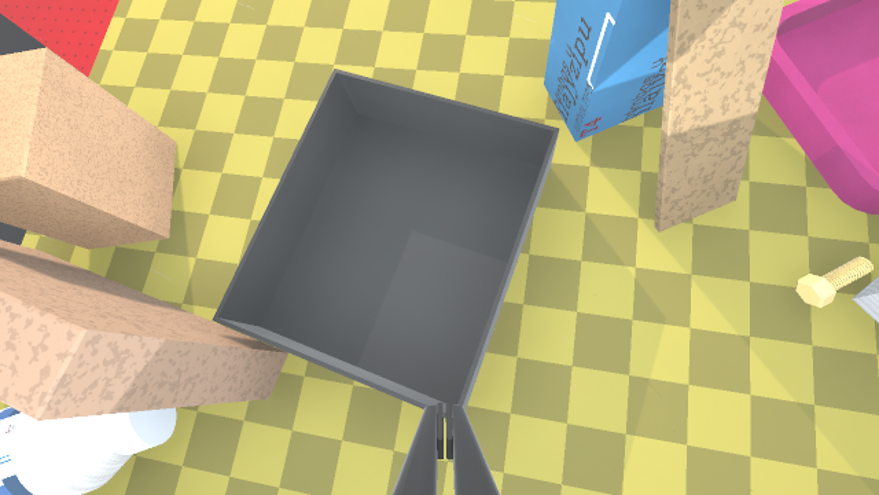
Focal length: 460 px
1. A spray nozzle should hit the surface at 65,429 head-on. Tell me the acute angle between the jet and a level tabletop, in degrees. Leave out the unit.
63
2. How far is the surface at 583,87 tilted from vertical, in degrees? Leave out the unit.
0
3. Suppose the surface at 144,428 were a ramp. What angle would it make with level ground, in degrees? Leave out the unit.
90
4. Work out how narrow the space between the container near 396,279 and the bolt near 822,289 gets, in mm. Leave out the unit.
120
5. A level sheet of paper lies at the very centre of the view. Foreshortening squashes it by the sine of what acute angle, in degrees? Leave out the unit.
73
